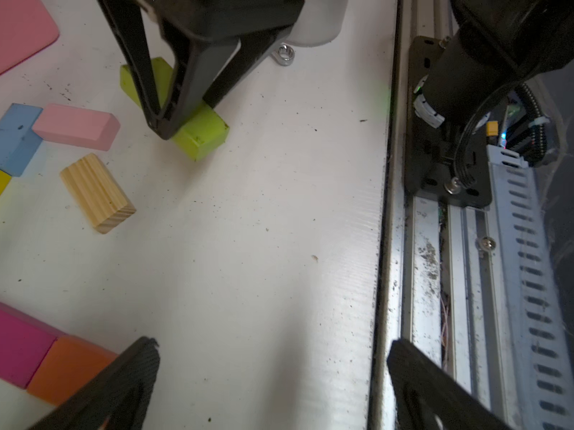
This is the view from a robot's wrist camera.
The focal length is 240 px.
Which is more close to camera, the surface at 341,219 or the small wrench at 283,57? surface at 341,219
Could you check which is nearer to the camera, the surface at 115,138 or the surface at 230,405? surface at 230,405
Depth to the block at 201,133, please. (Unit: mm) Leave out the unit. 164
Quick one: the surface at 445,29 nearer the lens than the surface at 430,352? no
